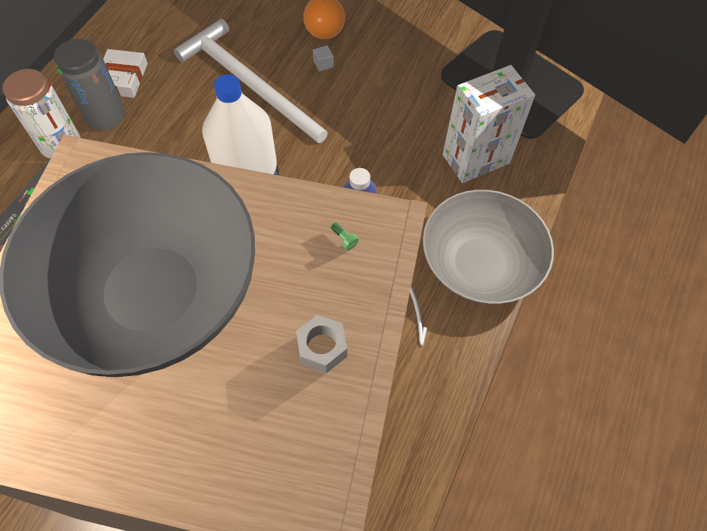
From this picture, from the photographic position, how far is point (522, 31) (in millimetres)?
1042

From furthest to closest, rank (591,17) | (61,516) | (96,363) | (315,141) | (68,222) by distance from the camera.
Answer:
(315,141) > (591,17) > (61,516) > (68,222) > (96,363)

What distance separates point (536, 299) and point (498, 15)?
2.820ft

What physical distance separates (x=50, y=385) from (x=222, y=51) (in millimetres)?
809

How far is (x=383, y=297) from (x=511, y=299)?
400 mm

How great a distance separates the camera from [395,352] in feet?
1.784

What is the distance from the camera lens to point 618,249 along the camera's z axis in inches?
71.32

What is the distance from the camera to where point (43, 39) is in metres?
1.236

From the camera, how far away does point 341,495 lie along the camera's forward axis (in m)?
0.491

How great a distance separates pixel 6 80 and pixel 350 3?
64.1 centimetres

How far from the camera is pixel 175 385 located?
0.529 meters

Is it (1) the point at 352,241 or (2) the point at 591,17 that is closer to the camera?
(1) the point at 352,241

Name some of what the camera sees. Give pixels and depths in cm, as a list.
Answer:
- bowl (127, 265): 57.5 cm
- box (487, 122): 95.4 cm

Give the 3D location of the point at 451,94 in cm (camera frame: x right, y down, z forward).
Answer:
(17.7, -30.8, 116.9)

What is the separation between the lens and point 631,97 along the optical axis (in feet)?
3.307

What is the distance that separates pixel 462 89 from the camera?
0.953m

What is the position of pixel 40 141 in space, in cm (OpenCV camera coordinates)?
(-50.5, -19.9, 104.6)

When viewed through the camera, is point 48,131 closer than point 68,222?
No
